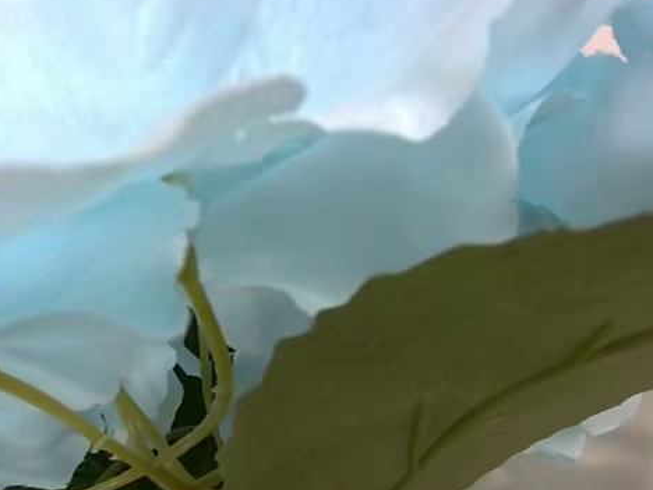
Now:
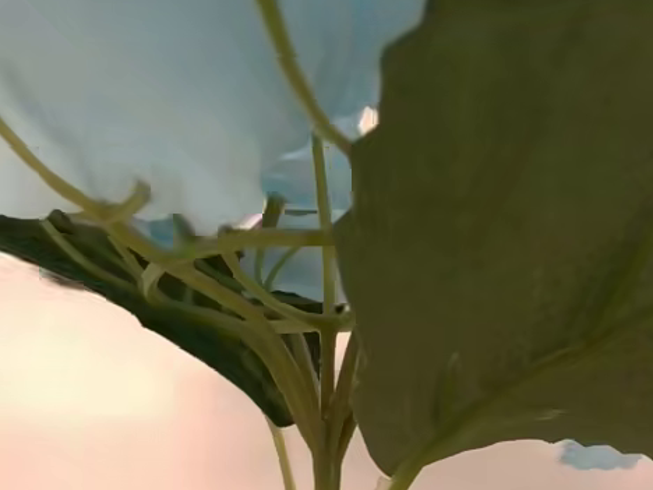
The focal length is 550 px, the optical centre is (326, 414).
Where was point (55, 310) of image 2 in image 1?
out of view
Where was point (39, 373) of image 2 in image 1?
out of view
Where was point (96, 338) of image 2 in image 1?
out of view
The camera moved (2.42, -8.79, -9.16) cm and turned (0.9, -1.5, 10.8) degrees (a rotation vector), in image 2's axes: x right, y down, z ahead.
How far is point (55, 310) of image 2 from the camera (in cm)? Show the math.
Match in image 1: out of view, so can't triangulate
Estimated depth ≈ 24.8 cm
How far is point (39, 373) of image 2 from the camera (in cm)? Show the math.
Match in image 1: out of view, so can't triangulate
Estimated depth ≈ 24.3 cm
